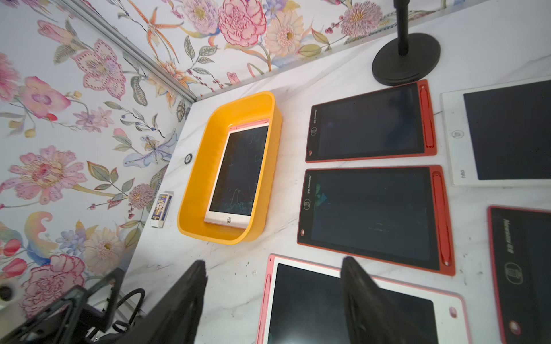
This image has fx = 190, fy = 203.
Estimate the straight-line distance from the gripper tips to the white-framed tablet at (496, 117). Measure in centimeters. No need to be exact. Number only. 40
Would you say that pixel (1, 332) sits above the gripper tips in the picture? no
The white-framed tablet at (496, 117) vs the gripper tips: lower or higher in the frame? higher
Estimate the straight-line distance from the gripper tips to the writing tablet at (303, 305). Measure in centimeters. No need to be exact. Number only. 29
